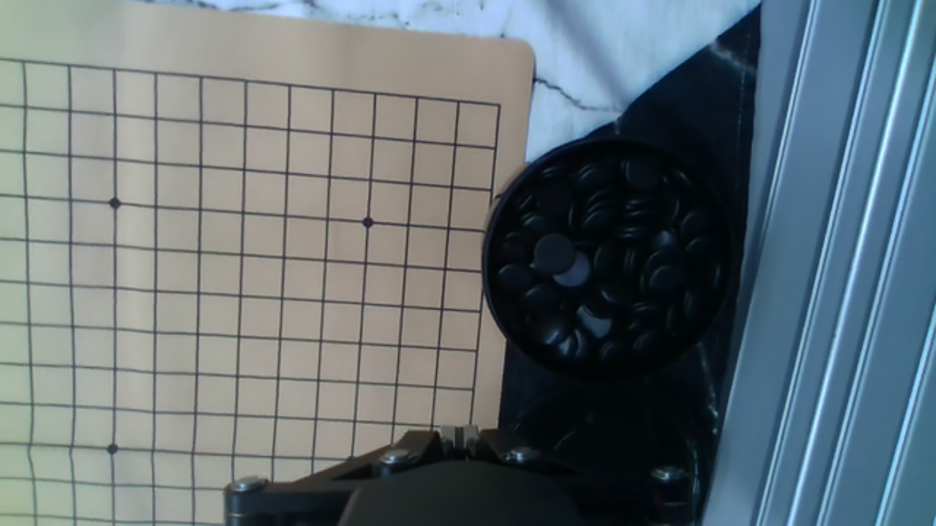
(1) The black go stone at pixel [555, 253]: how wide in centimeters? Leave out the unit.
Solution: 2.1
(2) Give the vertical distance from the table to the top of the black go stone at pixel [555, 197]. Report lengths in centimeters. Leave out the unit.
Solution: 3.9
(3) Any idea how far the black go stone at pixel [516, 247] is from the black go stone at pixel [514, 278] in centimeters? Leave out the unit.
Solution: 1.6
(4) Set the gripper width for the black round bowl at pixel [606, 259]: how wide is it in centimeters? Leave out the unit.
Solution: 12.9
